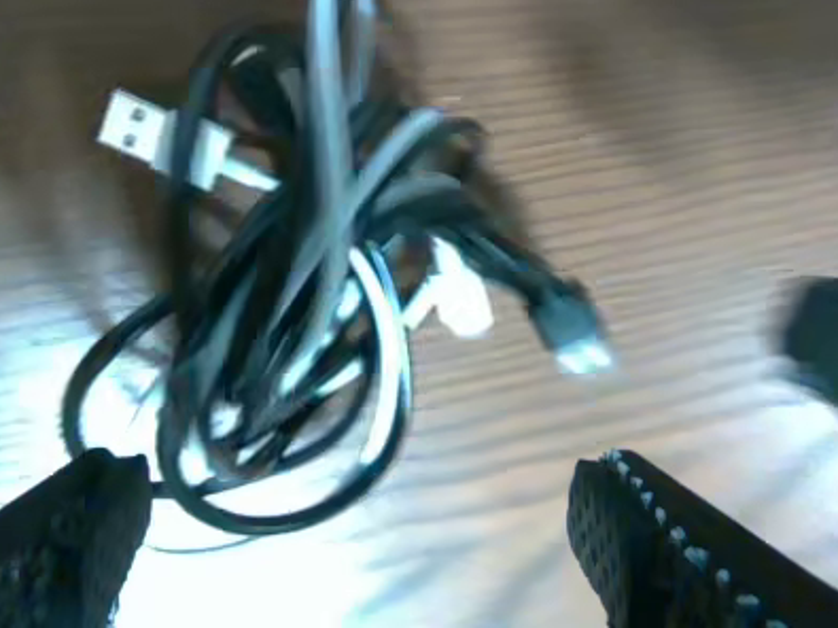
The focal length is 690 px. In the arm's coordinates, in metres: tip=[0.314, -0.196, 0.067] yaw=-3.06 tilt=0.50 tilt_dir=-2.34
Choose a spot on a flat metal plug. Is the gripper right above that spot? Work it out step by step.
Flat metal plug: at (151, 136)
Going straight down, the gripper lands at: (258, 371)
Gap right in the picture ≈ -0.019 m
Gap up in the picture ≈ 0.049 m
Picture right, in the arm's axes = (cos(yaw), sin(yaw)) = (cos(-3.06), sin(-3.06)) = (-0.997, -0.082)
Picture up, in the arm's axes = (-sin(yaw), cos(yaw)) = (0.082, -0.997)
Move = gap right · picture right + gap up · picture up = -0.019 · (-0.997, -0.082) + 0.049 · (0.082, -0.997) = (0.023, -0.047) m
Target = tip + move = (0.314, -0.196) + (0.023, -0.047) = (0.337, -0.243) m
Length of the move = √(0.023² + (-0.047)²) = 0.052 m
Lined up (within 0.02 m)? 0.052 ≥ 0.02, so no
